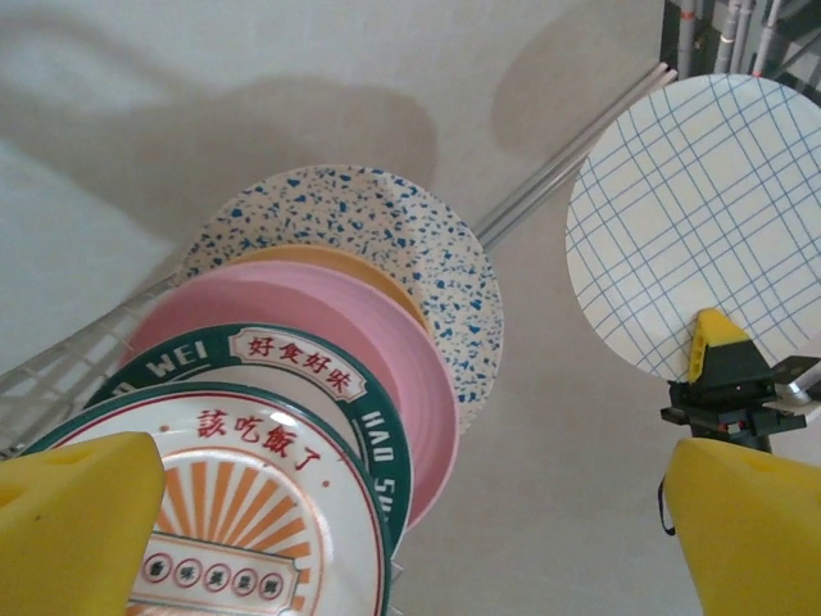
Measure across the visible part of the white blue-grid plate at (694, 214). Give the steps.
Actual size ≈ 20.3 cm
Edge pixels: (693, 78), (693, 326)
Size in the image = 326 - 78 = 248 px
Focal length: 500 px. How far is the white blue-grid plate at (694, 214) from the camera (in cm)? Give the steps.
Distance from the camera = focal length · actual size / size in the image = 500 · 20.3 / 248 = 40.9 cm
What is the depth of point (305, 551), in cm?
24.2
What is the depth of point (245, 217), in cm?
36.6
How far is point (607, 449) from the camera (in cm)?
69.4
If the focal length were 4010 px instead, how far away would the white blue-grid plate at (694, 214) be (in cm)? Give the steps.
Distance from the camera = focal length · actual size / size in the image = 4010 · 20.3 / 248 = 328.2 cm
